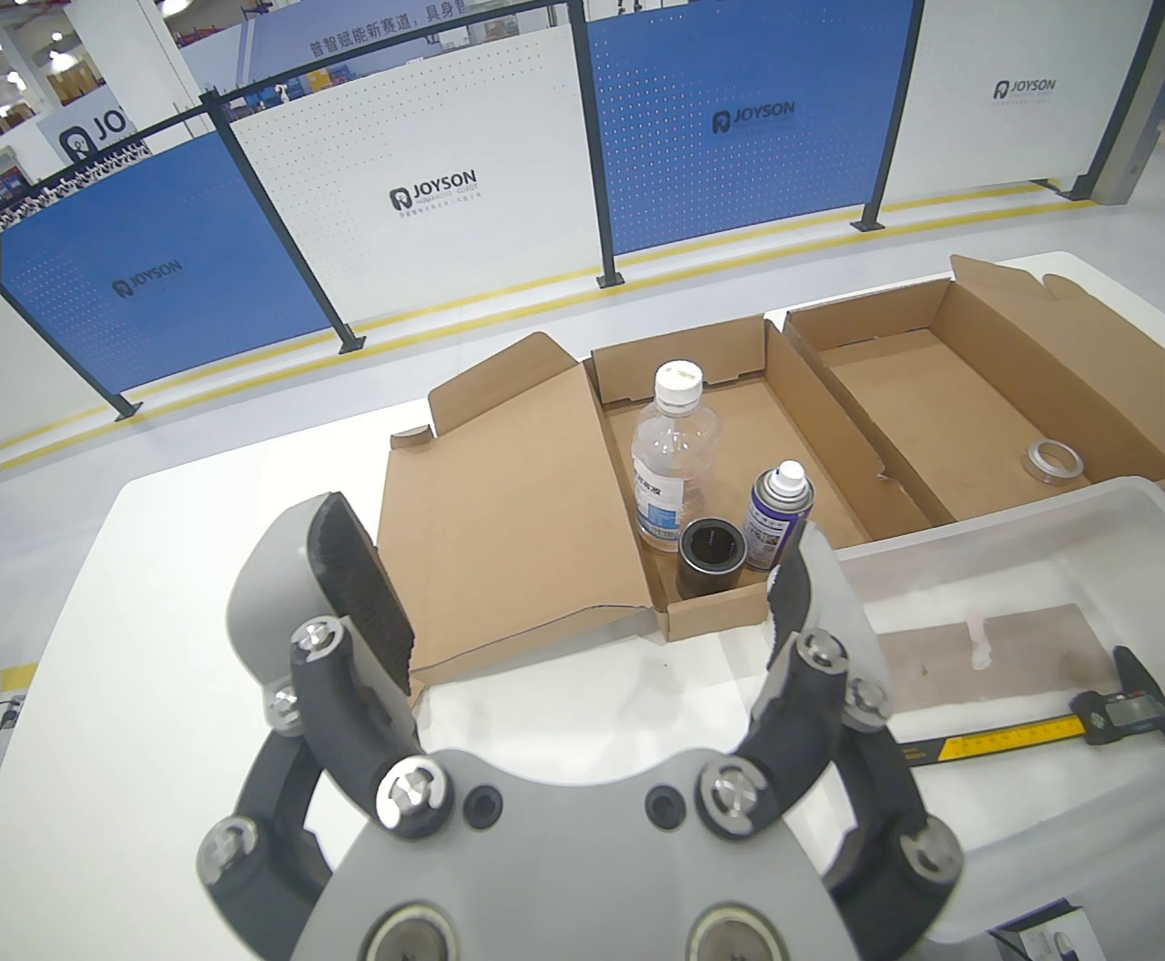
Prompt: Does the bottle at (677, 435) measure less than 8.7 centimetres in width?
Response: Yes.

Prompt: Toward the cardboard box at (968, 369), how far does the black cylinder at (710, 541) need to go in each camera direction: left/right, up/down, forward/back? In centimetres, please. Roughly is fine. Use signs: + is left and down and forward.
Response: -35, -19, 14

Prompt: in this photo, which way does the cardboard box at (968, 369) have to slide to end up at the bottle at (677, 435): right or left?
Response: left

